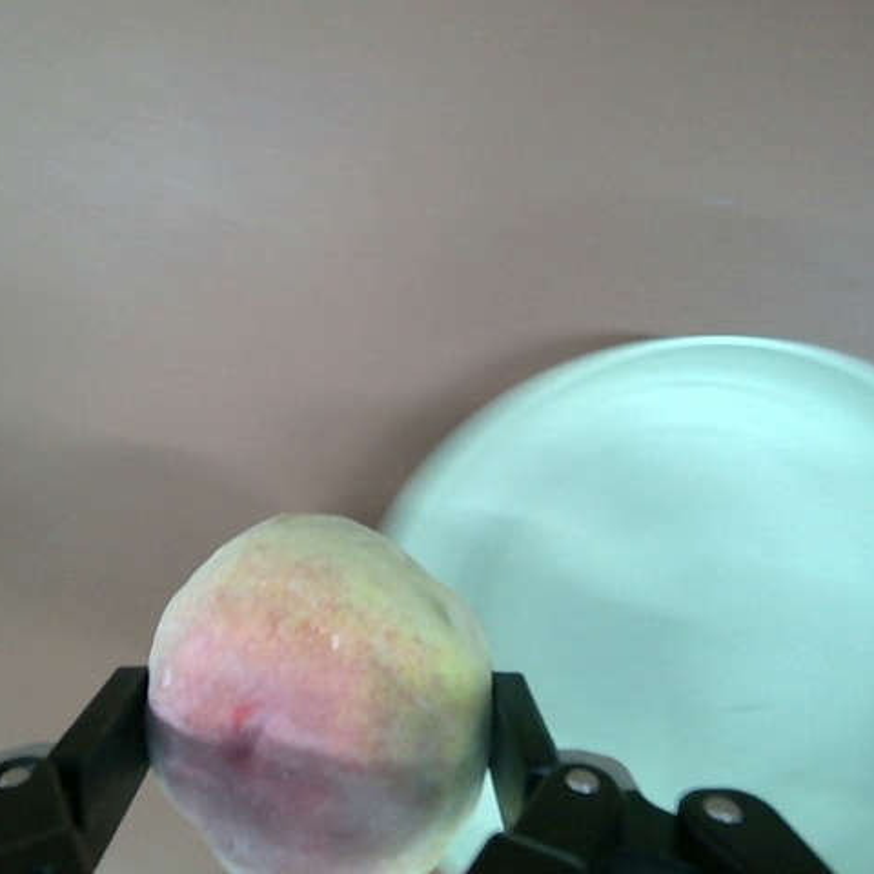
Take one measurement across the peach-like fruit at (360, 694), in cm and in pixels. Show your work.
Real size ~ 6.7 cm
Edges: (148, 694), (490, 694)
Size in pixels = 490 - 148 = 342 px
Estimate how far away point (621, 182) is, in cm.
23.9
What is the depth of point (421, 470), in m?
0.258
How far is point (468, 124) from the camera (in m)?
0.239
